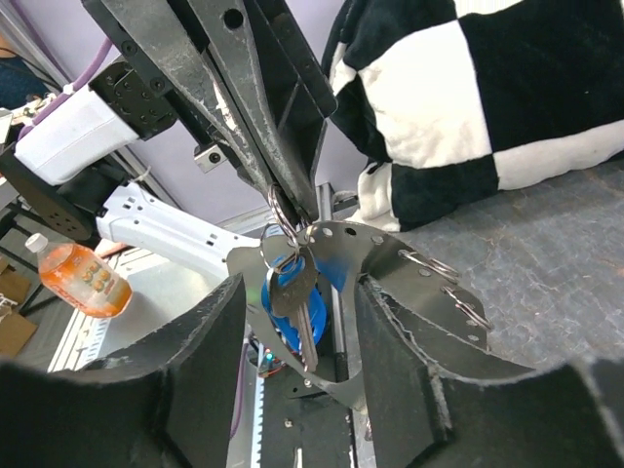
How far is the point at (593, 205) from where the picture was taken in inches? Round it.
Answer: 21
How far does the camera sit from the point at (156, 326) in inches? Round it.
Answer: 29
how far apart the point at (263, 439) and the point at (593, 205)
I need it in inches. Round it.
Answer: 20
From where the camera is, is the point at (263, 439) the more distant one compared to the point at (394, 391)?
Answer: yep
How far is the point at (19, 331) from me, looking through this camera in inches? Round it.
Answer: 93
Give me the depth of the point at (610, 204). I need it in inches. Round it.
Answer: 21
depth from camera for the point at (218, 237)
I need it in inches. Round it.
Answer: 19
